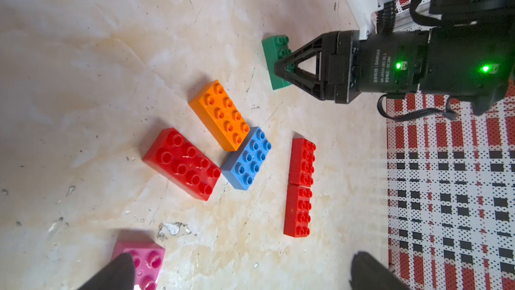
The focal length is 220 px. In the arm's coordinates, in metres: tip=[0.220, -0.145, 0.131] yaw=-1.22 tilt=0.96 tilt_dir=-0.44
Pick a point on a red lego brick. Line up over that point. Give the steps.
Red lego brick: pixel (173, 156)
Where the gripper would land: (135, 222)
Error right in the image ~ 0.019 m
Error up in the image ~ 0.049 m
Image right, in the arm's axes = (cos(yaw), sin(yaw)) = (cos(-1.22), sin(-1.22)) = (0.344, -0.939)
Image up, in the arm's axes = (-sin(yaw), cos(yaw)) = (0.939, 0.344)
Move = error right * image right + error up * image up = 0.019 * (0.344, -0.939) + 0.049 * (0.939, 0.344) = (0.053, -0.001) m
New position = tip + move = (0.220, -0.145) + (0.053, -0.001) = (0.273, -0.146) m
Distance to move = sqrt(0.053**2 + (-0.001)**2) = 0.053 m
Lined up to begin with (within 0.02 m)? 0.053 >= 0.02, so no
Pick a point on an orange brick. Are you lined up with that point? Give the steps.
Orange brick: pixel (213, 105)
Where the gripper would land: (135, 222)
Error right in the image ~ 0.058 m
Error up in the image ~ 0.096 m
Image right, in the arm's axes = (cos(yaw), sin(yaw)) = (cos(-1.22), sin(-1.22)) = (0.344, -0.939)
Image up, in the arm's axes = (-sin(yaw), cos(yaw)) = (0.939, 0.344)
Move = error right * image right + error up * image up = 0.058 * (0.344, -0.939) + 0.096 * (0.939, 0.344) = (0.110, -0.021) m
New position = tip + move = (0.220, -0.145) + (0.110, -0.021) = (0.330, -0.166) m
Distance to move = sqrt(0.110**2 + (-0.021)**2) = 0.112 m
Lined up (within 0.02 m)? 0.112 >= 0.02, so no
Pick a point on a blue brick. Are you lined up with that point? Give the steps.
Blue brick: pixel (242, 166)
Where the gripper would land: (135, 222)
Error right in the image ~ 0.094 m
Error up in the image ~ 0.043 m
Image right, in the arm's axes = (cos(yaw), sin(yaw)) = (cos(-1.22), sin(-1.22)) = (0.344, -0.939)
Image up, in the arm's axes = (-sin(yaw), cos(yaw)) = (0.939, 0.344)
Move = error right * image right + error up * image up = 0.094 * (0.344, -0.939) + 0.043 * (0.939, 0.344) = (0.073, -0.073) m
New position = tip + move = (0.220, -0.145) + (0.073, -0.073) = (0.293, -0.218) m
Distance to move = sqrt(0.073**2 + (-0.073)**2) = 0.103 m
Lined up (within 0.02 m)? 0.103 >= 0.02, so no
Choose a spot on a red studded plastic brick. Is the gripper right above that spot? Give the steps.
Red studded plastic brick: pixel (302, 168)
Where the gripper would land: (135, 222)
Error right in the image ~ 0.214 m
Error up in the image ~ 0.042 m
Image right, in the arm's axes = (cos(yaw), sin(yaw)) = (cos(-1.22), sin(-1.22)) = (0.344, -0.939)
Image up, in the arm's axes = (-sin(yaw), cos(yaw)) = (0.939, 0.344)
Move = error right * image right + error up * image up = 0.214 * (0.344, -0.939) + 0.042 * (0.939, 0.344) = (0.113, -0.186) m
New position = tip + move = (0.220, -0.145) + (0.113, -0.186) = (0.333, -0.331) m
Distance to move = sqrt(0.113**2 + (-0.186)**2) = 0.218 m
Lined up (within 0.02 m)? 0.218 >= 0.02, so no
